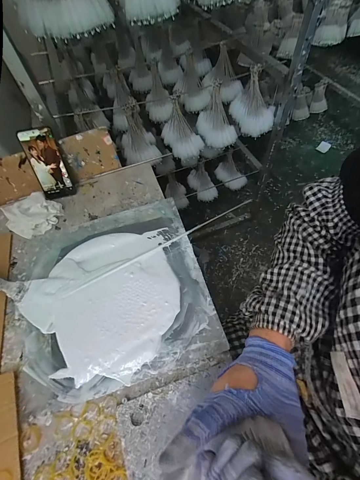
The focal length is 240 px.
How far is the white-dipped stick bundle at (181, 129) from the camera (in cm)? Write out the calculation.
Edges: (171, 96), (202, 150)
True size ~ 21.9 cm
Size in pixels = sqrt((202 - 171)**2 + (150 - 96)**2) = 62 px
Distance from the camera = focal length * true size / size in pixels = 240 * 21.9 / 62 = 84.8 cm
